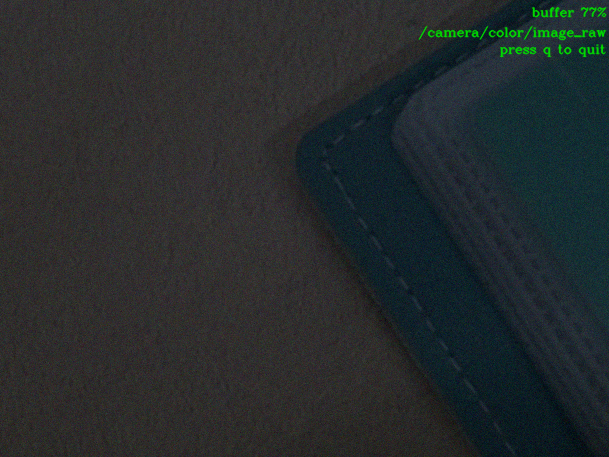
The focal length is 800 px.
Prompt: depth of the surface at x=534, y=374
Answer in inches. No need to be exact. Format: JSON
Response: {"answer_in": 4}

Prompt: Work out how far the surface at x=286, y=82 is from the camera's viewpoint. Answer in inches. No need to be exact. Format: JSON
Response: {"answer_in": 4}

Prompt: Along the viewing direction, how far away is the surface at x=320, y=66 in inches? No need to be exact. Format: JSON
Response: {"answer_in": 4}

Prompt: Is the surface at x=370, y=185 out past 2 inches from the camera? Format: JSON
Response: {"answer": true}

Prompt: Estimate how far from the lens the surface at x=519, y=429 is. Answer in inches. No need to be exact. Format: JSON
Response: {"answer_in": 4}

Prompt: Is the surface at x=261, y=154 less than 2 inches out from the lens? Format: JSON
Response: {"answer": false}

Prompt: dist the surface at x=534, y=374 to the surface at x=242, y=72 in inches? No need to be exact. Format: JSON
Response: {"answer_in": 2}

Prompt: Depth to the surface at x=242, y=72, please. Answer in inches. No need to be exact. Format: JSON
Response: {"answer_in": 4}

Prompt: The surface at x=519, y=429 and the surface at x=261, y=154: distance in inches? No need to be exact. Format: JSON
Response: {"answer_in": 2}

